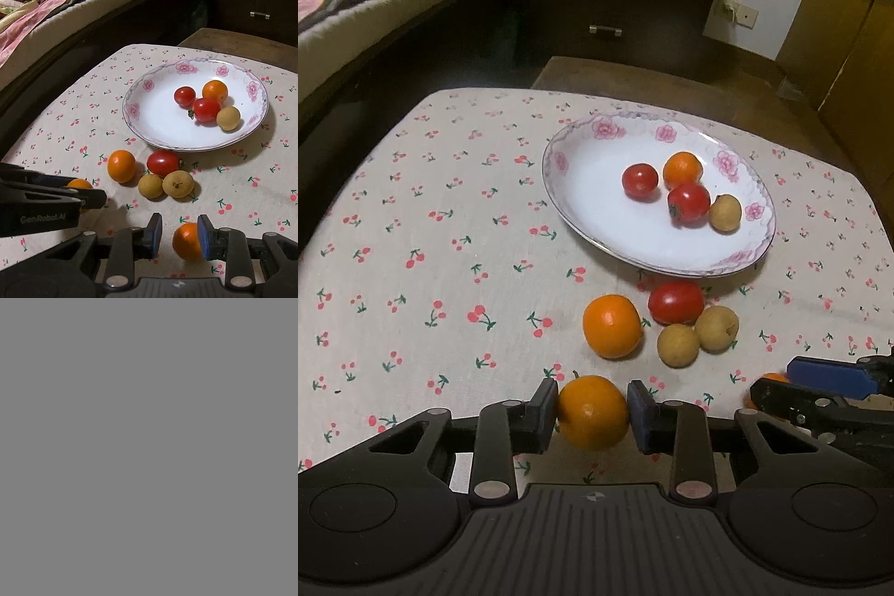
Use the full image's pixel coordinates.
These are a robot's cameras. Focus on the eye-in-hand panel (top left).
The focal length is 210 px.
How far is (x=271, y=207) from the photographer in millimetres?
178

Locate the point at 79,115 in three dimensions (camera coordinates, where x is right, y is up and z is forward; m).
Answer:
(-0.116, 0.057, 0.339)

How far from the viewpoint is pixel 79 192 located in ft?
0.558

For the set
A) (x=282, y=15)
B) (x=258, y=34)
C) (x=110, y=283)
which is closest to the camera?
(x=110, y=283)

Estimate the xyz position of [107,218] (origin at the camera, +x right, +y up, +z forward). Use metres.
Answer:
(-0.047, -0.074, 0.220)

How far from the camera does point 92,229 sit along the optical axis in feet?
0.708

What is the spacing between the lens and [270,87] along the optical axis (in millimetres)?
279

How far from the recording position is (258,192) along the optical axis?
191mm

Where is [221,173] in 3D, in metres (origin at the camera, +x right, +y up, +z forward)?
(0.077, -0.025, 0.215)

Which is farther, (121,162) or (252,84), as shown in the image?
(252,84)

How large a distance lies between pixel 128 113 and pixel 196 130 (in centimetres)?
8.7

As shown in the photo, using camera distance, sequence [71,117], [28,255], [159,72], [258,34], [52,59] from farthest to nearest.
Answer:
[258,34], [52,59], [71,117], [159,72], [28,255]

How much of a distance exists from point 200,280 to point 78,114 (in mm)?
335

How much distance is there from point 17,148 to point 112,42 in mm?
362

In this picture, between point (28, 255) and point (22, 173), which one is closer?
point (22, 173)

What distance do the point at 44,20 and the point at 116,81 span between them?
23.2 centimetres

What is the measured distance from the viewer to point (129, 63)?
0.415 metres

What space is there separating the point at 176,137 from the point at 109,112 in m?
0.126

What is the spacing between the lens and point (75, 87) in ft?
1.324

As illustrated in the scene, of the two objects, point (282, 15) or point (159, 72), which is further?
point (282, 15)

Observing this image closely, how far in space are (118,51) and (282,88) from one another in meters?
0.371

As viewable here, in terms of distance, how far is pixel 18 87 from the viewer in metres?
0.356

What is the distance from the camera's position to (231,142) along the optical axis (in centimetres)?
19.6
